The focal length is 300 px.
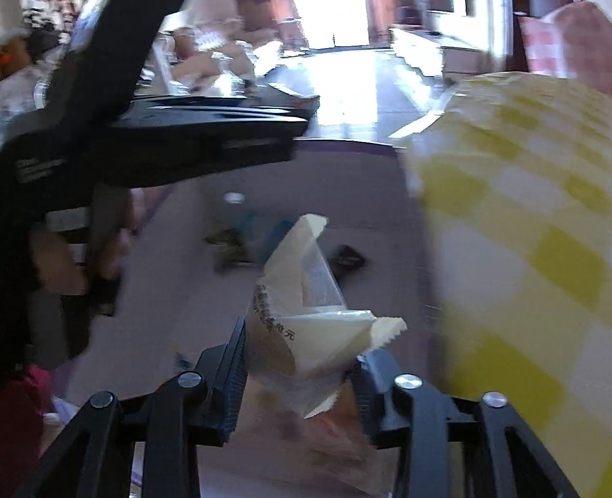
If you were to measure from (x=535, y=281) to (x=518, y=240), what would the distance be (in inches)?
1.32

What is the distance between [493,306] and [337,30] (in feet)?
17.132

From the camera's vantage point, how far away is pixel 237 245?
0.344 meters

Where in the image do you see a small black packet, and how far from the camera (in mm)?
[348,259], 323 mm

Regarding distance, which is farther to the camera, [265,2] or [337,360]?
[265,2]

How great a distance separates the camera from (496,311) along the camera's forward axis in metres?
0.133

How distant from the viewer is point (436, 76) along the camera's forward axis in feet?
8.177

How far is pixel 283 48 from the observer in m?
3.993

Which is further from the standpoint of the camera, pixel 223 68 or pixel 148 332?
pixel 223 68

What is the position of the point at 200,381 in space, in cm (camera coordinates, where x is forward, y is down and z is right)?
(7.3, 3.7, -2.9)

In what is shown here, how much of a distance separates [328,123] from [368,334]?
7.582 feet

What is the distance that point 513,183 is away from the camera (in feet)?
0.654

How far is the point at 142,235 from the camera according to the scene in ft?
0.857

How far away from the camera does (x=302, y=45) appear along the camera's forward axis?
4.054 m

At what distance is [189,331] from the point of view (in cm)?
29.4

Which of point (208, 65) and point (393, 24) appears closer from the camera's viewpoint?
point (208, 65)

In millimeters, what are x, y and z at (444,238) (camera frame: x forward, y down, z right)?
(175, -7, 89)

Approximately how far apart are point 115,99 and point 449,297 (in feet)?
0.582
